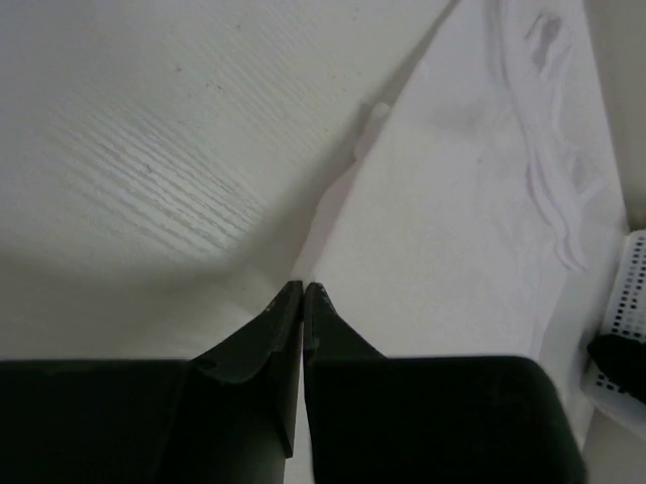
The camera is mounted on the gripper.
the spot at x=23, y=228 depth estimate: 11 cm
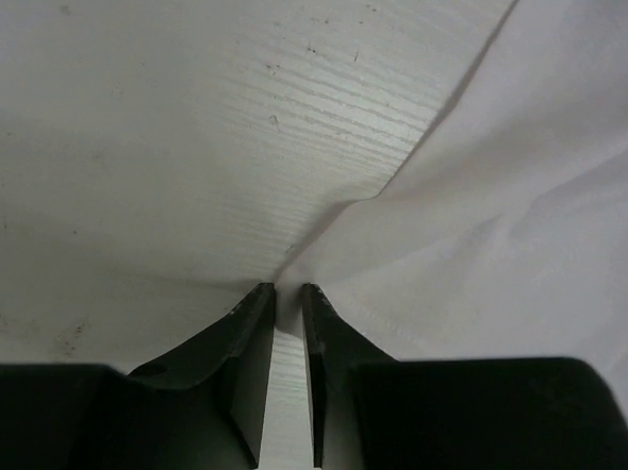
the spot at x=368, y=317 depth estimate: 17 cm
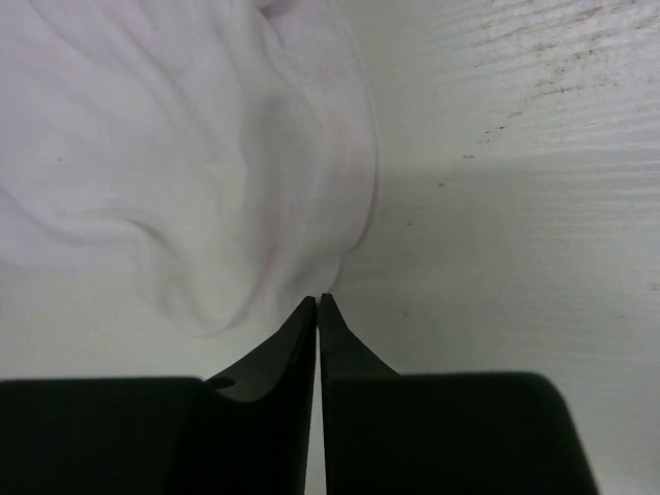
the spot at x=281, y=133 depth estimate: 15 cm
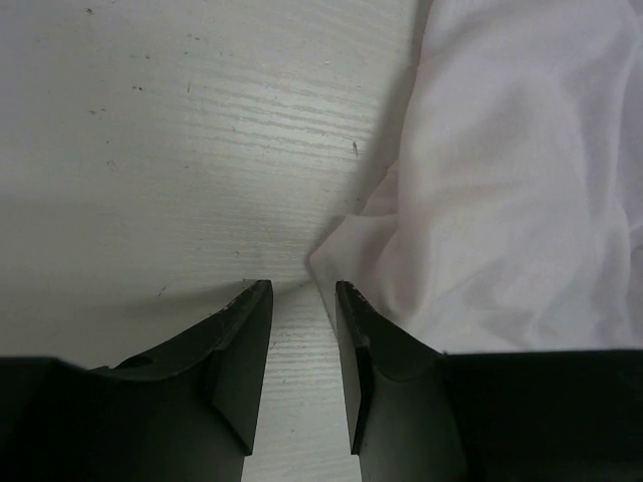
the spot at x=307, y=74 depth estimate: 15 cm
